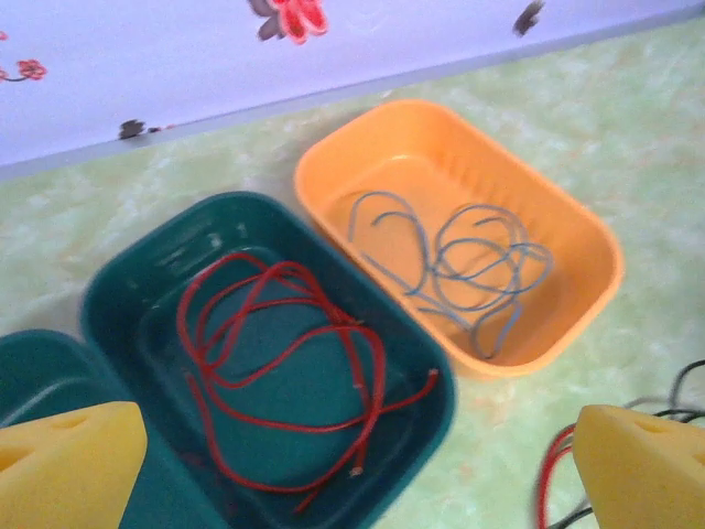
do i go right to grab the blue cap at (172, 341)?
Not in the image
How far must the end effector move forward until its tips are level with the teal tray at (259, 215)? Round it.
25 centimetres
